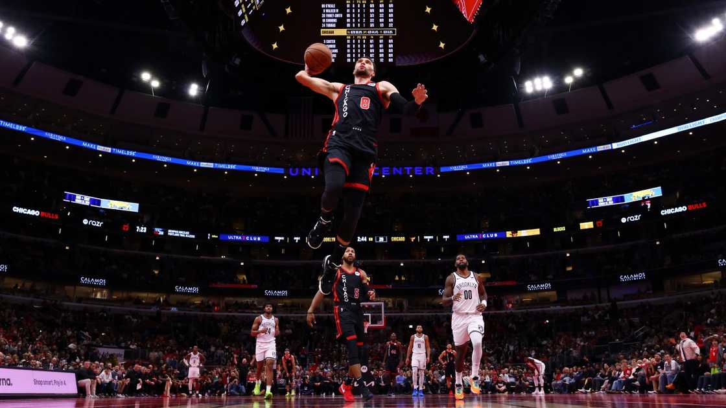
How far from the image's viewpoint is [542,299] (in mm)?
46531

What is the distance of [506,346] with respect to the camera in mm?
37062

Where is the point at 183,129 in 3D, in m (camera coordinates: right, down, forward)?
(-13.69, -5.70, 42.88)

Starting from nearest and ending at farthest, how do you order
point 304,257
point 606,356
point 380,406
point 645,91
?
1. point 380,406
2. point 606,356
3. point 645,91
4. point 304,257

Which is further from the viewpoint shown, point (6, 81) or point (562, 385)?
point (6, 81)

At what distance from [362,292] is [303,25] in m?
16.0

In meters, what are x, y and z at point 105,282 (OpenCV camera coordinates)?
(-18.57, 5.63, 40.62)

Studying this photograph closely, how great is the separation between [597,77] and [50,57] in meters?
37.7

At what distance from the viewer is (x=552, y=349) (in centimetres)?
3550

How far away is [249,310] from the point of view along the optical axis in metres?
44.1

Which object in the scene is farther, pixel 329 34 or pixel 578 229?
pixel 578 229

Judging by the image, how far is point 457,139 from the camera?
4459 cm

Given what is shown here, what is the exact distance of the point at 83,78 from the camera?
3959cm

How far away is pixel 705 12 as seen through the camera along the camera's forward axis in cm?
3222

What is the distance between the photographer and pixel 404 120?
151ft

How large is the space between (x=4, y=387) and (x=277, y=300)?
34992mm

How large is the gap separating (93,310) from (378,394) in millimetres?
24977

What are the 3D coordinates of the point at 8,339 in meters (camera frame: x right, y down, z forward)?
(-17.16, 6.54, 27.25)

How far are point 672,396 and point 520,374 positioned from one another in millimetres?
16284

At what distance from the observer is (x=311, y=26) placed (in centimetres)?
2258

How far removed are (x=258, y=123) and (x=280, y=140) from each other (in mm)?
2215

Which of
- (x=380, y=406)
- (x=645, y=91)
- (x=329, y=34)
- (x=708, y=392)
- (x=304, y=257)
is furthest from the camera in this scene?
(x=304, y=257)

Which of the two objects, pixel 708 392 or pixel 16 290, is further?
pixel 16 290
